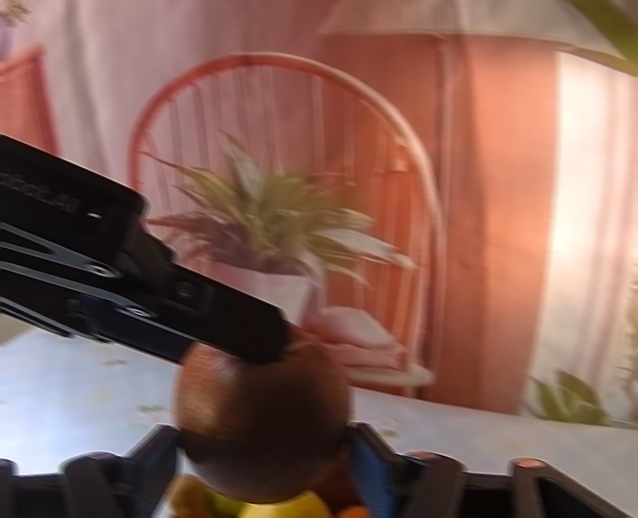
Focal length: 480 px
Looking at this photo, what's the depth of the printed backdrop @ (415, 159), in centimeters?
45.4
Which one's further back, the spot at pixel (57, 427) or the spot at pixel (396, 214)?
spot at pixel (396, 214)
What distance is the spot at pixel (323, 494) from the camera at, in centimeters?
26.6
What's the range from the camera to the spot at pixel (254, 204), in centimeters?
54.3
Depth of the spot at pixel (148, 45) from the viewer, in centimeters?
52.1
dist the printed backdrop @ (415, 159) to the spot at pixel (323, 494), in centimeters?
31.5
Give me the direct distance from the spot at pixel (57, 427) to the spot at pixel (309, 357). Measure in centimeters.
38.2
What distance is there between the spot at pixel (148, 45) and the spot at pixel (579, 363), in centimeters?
60.8
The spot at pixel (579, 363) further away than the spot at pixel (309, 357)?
Yes.
